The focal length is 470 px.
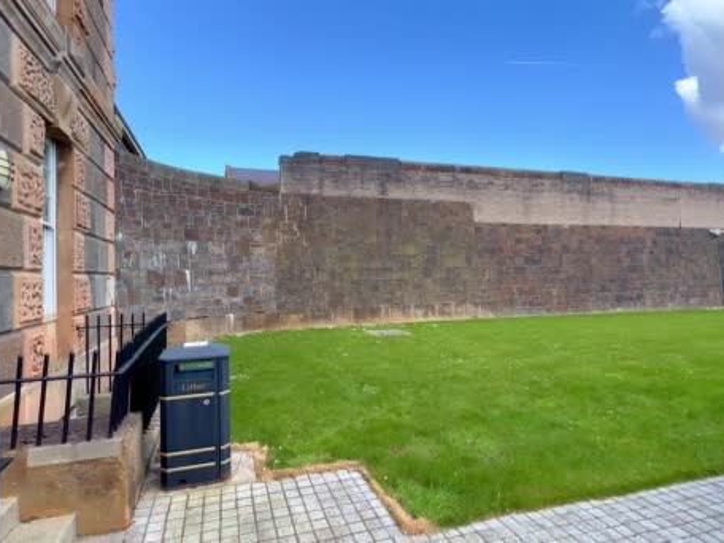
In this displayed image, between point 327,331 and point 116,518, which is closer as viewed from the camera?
point 116,518

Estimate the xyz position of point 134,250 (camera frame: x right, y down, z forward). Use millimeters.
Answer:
(-4695, -440, 9800)

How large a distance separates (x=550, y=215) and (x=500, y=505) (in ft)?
49.5

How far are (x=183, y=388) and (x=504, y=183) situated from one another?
47.4ft

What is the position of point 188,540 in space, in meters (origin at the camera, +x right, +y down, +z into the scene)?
(-1.11, 1.72, 3.04)

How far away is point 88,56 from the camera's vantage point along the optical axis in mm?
6210

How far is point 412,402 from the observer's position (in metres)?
5.82

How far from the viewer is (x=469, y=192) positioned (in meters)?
15.6

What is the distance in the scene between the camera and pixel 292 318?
1298 cm

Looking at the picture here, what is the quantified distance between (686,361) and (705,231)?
14577mm

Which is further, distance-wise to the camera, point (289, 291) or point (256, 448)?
point (289, 291)

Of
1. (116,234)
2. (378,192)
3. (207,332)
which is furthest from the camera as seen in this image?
(378,192)

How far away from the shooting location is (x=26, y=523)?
294 cm

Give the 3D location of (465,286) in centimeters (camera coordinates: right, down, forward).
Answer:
(340, 50, 1544)

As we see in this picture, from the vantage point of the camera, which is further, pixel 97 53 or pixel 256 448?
pixel 97 53

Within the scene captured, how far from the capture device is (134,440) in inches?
138

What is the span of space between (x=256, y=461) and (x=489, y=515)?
203 centimetres

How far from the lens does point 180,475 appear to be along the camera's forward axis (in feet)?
12.2

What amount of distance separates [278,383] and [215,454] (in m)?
3.03

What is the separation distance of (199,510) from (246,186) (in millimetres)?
9876

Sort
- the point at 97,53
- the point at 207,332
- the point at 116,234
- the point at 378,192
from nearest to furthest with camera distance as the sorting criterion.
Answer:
the point at 97,53, the point at 116,234, the point at 207,332, the point at 378,192

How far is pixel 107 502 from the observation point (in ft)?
10.2

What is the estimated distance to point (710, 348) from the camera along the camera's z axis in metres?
9.45
